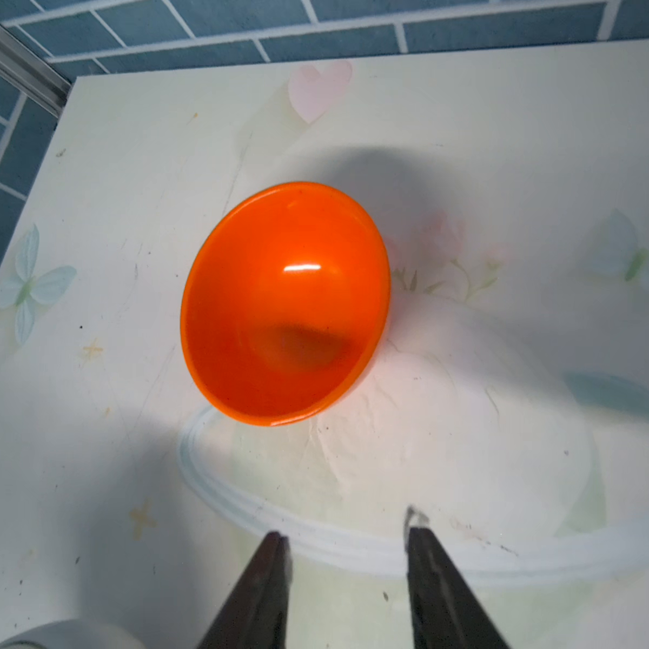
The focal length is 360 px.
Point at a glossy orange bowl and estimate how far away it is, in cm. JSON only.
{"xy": [287, 285], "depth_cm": 22.3}
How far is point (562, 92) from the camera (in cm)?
20.4
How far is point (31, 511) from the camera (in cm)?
28.6
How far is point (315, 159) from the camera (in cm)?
25.8
